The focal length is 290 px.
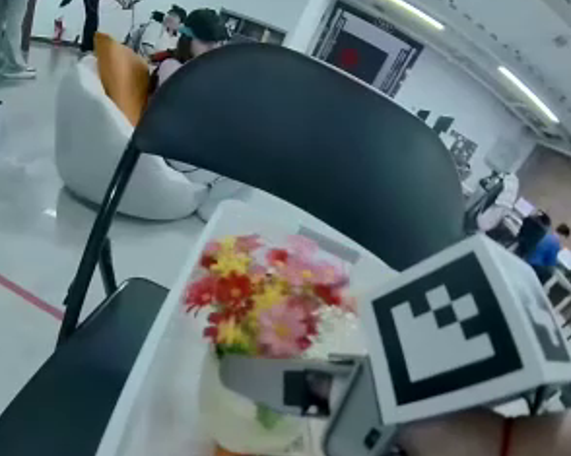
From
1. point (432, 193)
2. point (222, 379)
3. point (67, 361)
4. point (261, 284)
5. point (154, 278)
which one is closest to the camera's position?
point (222, 379)

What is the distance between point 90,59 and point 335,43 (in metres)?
6.087

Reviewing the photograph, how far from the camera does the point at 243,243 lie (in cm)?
25.6

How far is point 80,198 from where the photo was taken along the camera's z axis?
1.189m

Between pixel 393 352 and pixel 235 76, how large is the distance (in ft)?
1.166

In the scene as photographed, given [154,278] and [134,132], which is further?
[154,278]

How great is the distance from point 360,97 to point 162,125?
0.799ft

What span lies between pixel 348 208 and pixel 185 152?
0.211m

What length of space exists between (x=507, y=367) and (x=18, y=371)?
0.940 meters

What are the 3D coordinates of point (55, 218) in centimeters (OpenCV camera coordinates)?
(-94.0, -9.2, 102.7)

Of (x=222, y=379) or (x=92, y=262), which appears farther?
(x=92, y=262)

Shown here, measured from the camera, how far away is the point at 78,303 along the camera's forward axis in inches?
12.67

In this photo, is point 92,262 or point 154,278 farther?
point 154,278

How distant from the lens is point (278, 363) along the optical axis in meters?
0.157

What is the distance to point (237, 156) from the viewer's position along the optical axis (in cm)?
36.2

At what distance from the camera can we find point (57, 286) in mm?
786

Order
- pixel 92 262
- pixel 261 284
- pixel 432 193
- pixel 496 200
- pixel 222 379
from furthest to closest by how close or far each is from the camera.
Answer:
1. pixel 496 200
2. pixel 432 193
3. pixel 92 262
4. pixel 261 284
5. pixel 222 379

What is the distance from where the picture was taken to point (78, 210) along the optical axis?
3.699 ft

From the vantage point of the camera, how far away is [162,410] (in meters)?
0.263

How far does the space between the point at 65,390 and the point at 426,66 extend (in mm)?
6764

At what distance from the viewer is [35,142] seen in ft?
4.782

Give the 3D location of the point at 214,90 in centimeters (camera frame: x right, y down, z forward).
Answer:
(-8.1, -17.1, 35.2)

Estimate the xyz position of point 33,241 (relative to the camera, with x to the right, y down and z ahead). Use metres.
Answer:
(-0.931, -0.004, 0.883)
